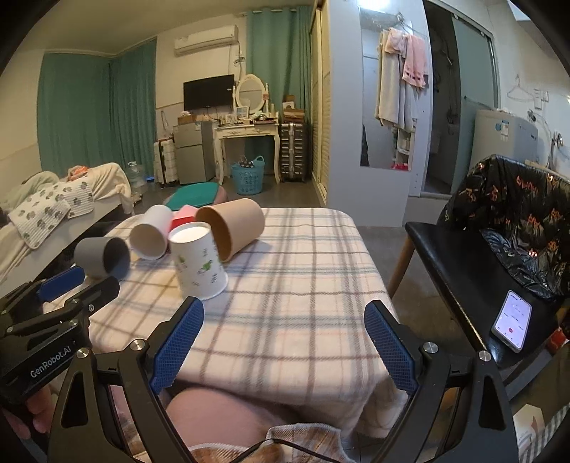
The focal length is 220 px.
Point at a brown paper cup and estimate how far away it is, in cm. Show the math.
Position in the image: (236, 222)
Edges: (221, 203), (247, 244)
Apparent span = √((247 - 221)² + (244 - 203)²) = 49 px
Physical span ≈ 7.2 cm
Depth = focal length · physical span / apparent span = 220 · 7.2 / 49 = 32.3 cm
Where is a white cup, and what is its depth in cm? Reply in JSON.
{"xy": [202, 277], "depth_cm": 24.3}
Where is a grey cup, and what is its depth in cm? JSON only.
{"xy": [111, 254], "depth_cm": 29.3}
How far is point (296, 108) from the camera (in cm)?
235.4
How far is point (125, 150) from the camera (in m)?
2.722
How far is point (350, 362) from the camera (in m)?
0.178
